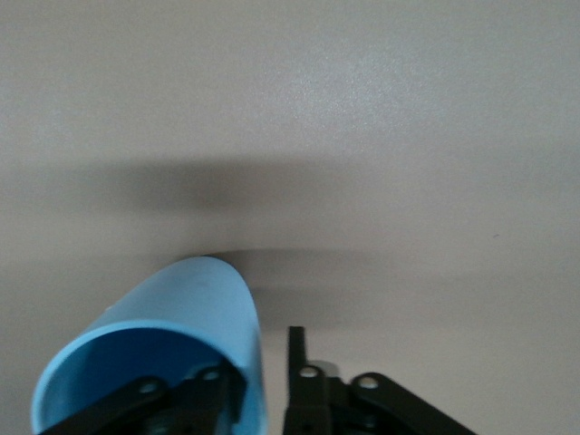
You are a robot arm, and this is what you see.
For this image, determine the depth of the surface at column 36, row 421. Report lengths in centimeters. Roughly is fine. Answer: ~12 cm
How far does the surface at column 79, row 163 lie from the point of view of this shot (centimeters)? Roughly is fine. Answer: ~20 cm
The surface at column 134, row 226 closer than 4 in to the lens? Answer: no
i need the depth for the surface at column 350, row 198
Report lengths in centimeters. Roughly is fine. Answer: ~21 cm
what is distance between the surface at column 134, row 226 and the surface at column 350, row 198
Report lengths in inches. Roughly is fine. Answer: ~5 in
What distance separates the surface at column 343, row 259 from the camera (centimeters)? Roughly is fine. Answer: ~21 cm
